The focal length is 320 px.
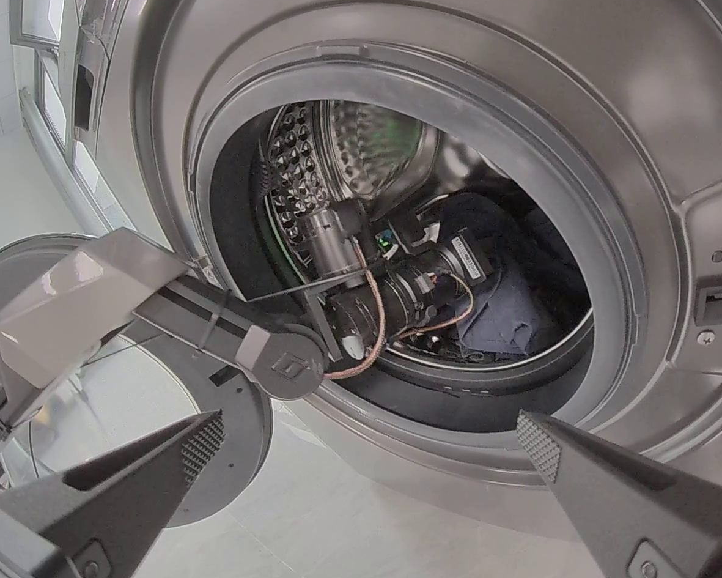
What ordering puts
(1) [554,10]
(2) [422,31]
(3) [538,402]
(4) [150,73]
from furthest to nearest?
(3) [538,402] → (4) [150,73] → (2) [422,31] → (1) [554,10]

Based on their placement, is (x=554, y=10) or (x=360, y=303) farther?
(x=360, y=303)

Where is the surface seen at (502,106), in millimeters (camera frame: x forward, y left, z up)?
(87, -46, 58)

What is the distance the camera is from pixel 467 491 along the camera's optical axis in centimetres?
35.0

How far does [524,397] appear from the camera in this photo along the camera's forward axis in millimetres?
246

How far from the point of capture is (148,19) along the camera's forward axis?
12.2 centimetres

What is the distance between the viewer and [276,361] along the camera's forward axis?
0.685 ft

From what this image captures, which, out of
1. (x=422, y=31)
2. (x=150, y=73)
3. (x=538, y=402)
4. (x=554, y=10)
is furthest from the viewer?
(x=538, y=402)

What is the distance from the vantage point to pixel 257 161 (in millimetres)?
239

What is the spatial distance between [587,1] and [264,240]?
0.299 meters

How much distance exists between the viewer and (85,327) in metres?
0.163

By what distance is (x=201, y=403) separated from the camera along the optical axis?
1.091 feet

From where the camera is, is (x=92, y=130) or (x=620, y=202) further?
(x=92, y=130)

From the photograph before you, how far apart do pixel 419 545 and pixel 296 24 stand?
0.661 metres

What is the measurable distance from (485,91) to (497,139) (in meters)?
0.016

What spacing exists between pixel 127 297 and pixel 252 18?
173 millimetres

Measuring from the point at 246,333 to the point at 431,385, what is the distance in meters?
0.208

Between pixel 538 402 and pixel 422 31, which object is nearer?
pixel 422 31

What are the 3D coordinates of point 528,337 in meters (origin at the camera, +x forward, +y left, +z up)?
(0.263, -0.148, -0.045)

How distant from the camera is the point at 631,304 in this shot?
105mm

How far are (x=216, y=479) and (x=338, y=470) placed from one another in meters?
0.377

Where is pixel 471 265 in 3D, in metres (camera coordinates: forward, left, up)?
(0.267, -0.096, 0.020)

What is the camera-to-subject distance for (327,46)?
0.330ft
